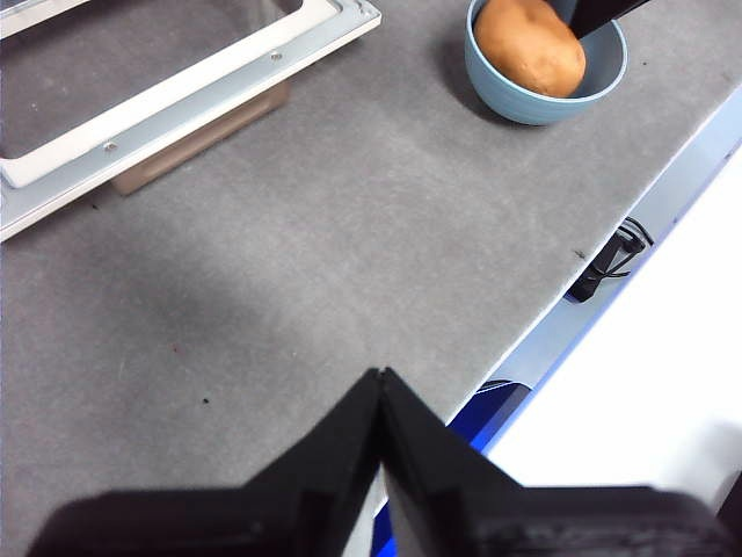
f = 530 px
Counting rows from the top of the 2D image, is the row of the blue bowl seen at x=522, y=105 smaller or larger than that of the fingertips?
Smaller.
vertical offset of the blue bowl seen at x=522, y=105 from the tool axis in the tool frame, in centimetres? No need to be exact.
up: 6
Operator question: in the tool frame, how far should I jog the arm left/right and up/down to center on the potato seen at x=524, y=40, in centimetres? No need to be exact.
right: 10, up: 10
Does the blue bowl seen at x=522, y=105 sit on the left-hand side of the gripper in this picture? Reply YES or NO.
NO.
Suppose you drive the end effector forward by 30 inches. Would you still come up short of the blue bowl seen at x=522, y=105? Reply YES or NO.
NO.
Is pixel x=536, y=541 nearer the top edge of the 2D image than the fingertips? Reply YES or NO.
NO.
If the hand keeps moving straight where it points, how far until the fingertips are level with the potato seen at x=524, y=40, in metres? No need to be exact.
0.31
